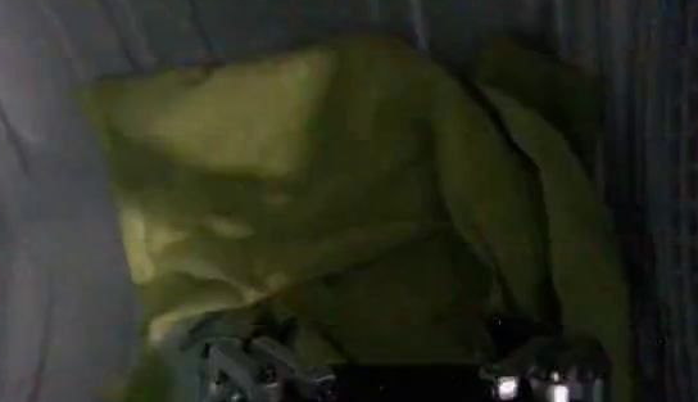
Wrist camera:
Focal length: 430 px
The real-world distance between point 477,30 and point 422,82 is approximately 0.033 m.
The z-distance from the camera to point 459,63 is 0.179 m.
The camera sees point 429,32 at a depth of 0.176 m.
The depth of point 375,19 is 0.180 m.
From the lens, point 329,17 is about 0.183 m away.
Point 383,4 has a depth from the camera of 0.177 m.
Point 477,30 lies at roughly 0.173 m from the camera.
